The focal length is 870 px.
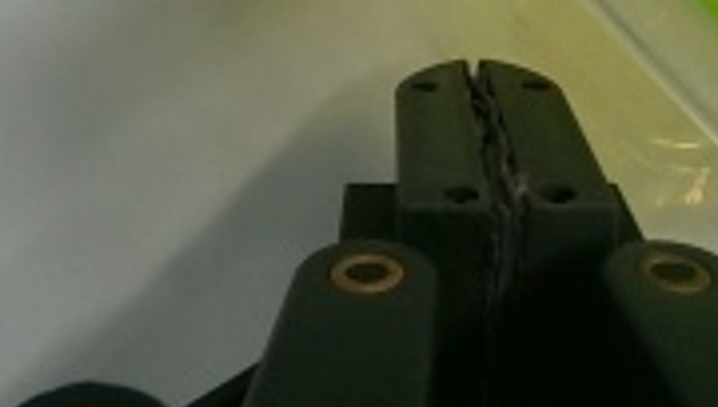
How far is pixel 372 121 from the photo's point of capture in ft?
0.387

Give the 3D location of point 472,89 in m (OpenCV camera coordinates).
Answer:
(0.013, -0.013, 0.099)

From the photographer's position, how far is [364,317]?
0.222 feet

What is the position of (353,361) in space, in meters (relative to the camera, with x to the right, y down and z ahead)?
(0.000, 0.011, 0.063)

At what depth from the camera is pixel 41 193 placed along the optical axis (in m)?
0.106

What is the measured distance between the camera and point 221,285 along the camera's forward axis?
0.108 m

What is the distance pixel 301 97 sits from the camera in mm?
117

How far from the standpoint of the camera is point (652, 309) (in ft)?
0.225

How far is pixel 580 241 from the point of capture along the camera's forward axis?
7.8 cm

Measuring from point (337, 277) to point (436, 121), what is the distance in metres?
0.026

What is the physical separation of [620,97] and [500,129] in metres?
0.037

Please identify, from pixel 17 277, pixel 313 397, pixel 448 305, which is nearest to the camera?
pixel 313 397

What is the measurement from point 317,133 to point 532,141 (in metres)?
0.037

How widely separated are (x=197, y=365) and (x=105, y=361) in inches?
0.41

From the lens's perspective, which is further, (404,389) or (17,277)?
(17,277)

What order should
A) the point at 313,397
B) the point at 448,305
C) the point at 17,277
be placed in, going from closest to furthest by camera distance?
1. the point at 313,397
2. the point at 448,305
3. the point at 17,277

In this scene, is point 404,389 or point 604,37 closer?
point 404,389

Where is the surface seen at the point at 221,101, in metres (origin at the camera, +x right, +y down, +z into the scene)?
(-0.018, -0.014, 0.115)

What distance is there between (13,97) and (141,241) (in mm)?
24

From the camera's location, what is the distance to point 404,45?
12.1 centimetres

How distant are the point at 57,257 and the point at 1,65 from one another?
2.6 centimetres

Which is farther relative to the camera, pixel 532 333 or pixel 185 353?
pixel 185 353

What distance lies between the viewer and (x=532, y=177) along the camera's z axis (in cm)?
8.1
